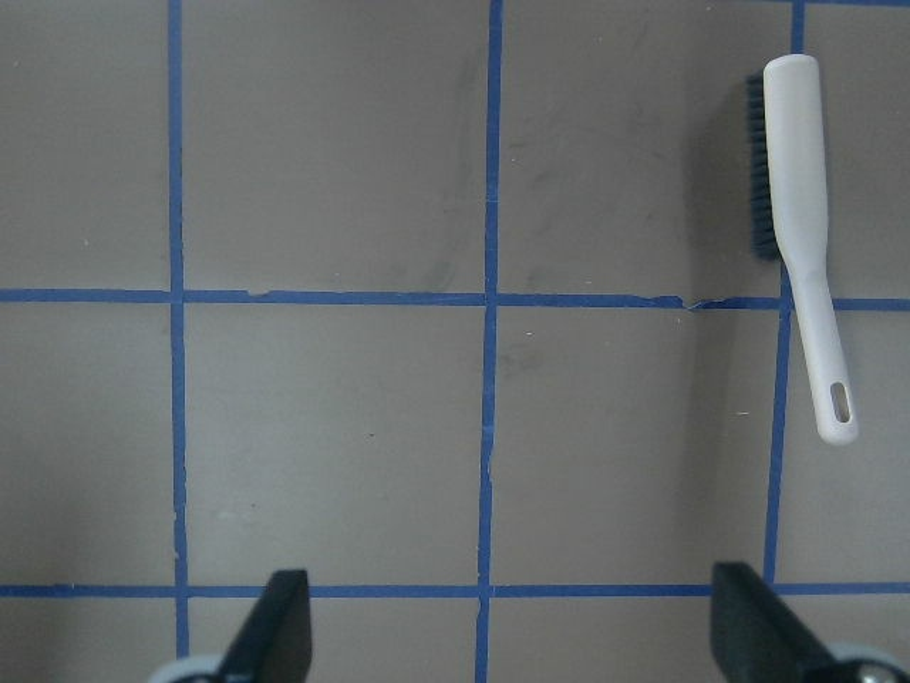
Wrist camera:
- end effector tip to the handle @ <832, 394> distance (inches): 15.3
